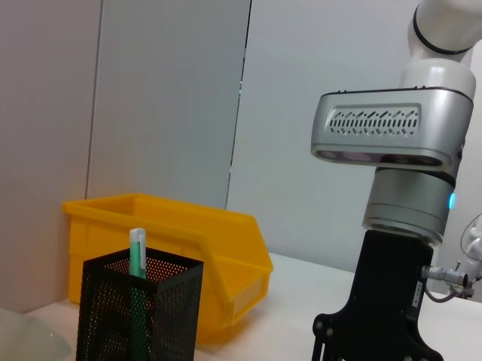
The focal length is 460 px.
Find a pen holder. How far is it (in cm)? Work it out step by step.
Position in the image: (134, 319)
Endpoints: (81, 302), (198, 311)
Apparent size = √((198 - 81)² + (311 - 302)²) = 117 px
True size ≈ 9.6 cm
Depth = focal length · true size / apparent size = 460 · 9.6 / 117 = 37.7 cm
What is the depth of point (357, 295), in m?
0.374
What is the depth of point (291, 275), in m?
0.754
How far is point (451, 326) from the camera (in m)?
0.613
